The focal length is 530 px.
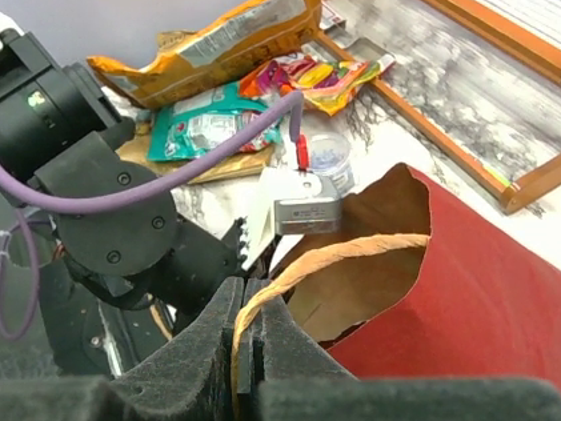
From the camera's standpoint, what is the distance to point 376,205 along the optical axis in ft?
0.68

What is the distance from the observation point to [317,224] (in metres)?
0.32

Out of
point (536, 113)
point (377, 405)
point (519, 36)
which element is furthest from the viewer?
point (536, 113)

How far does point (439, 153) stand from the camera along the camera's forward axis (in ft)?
1.99

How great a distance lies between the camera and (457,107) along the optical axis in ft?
2.11

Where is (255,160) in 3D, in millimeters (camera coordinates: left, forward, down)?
(31, 635, -60)

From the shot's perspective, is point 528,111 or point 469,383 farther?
point 528,111

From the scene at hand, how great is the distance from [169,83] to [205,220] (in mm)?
179

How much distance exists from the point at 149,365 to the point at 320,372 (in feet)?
0.09

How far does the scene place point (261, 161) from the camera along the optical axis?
62.8 centimetres

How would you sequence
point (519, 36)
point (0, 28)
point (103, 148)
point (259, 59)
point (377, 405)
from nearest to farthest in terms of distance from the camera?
point (377, 405) → point (103, 148) → point (0, 28) → point (519, 36) → point (259, 59)

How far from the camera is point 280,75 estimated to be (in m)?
0.64

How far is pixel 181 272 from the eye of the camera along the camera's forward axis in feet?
1.07

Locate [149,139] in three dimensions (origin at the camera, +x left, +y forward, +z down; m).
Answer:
(0.172, 0.689, -0.093)

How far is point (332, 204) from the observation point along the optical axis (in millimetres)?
315

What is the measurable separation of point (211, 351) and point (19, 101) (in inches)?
10.11

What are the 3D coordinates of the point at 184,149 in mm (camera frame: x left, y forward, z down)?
(119, 650, -75)

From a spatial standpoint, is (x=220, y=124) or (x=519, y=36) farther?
(x=220, y=124)

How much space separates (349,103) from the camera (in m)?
0.68

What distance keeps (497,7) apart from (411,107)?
0.484ft

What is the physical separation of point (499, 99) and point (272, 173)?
422mm

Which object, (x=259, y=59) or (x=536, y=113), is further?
(x=259, y=59)

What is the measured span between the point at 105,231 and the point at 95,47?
0.65m
